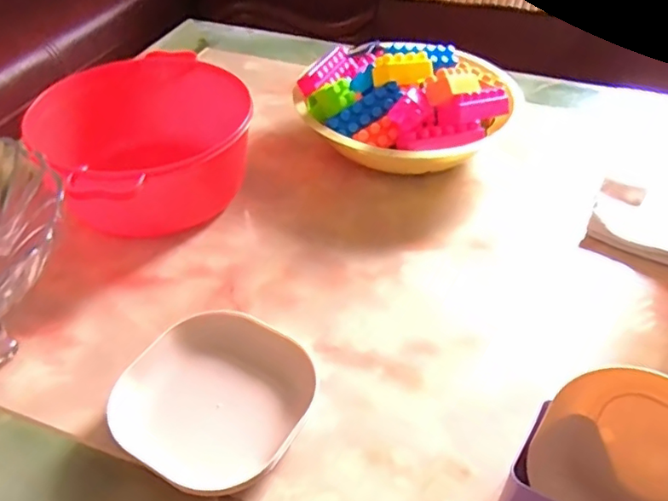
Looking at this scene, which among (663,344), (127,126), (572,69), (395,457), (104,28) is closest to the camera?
(395,457)

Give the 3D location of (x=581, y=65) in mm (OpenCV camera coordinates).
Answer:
(491, -367, 1129)

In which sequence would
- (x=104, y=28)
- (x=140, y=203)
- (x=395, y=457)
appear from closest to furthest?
(x=395, y=457) → (x=140, y=203) → (x=104, y=28)

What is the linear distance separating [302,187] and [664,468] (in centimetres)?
41.3

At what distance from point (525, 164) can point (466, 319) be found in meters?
0.233

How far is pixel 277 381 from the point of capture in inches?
16.68

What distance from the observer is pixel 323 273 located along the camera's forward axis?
53.4 cm

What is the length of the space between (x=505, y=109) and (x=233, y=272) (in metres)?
0.344

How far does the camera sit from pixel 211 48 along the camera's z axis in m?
0.859

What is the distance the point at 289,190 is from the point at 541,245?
26.4 centimetres

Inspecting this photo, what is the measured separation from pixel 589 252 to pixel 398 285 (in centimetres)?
18.8

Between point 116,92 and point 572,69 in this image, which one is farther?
point 572,69

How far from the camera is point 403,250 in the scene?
552 millimetres

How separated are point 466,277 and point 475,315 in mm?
47

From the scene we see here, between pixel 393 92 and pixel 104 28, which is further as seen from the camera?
pixel 104 28

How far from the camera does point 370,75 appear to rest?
632 millimetres

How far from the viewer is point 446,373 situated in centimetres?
45.0

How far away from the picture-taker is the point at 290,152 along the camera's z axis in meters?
0.668

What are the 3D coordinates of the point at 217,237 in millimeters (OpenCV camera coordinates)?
(-115, -13, 565)

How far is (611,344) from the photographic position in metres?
0.468

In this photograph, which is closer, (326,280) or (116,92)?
(326,280)

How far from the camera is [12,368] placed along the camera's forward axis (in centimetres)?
45.3

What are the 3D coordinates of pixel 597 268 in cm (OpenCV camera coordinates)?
(24.5, 1.7, 52.9)
